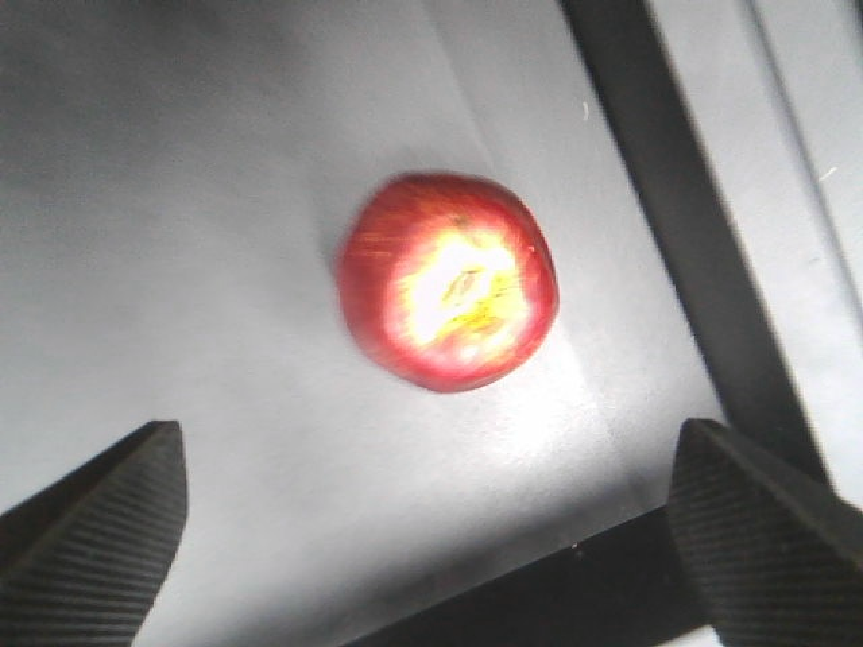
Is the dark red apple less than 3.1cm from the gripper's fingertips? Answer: No.
